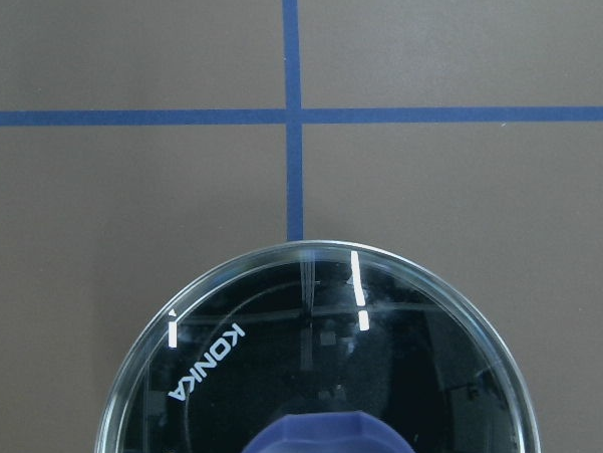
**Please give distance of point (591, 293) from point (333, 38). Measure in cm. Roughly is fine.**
23 centimetres.

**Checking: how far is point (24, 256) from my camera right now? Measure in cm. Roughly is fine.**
29 centimetres.

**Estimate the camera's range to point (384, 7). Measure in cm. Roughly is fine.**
31 centimetres.

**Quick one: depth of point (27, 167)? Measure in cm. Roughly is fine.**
29 centimetres.

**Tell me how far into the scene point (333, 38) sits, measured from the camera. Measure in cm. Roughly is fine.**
31 centimetres.

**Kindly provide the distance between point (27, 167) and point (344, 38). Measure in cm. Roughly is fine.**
22 centimetres.

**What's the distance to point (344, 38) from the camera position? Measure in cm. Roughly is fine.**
31 centimetres.

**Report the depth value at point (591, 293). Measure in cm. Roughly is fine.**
28 centimetres.

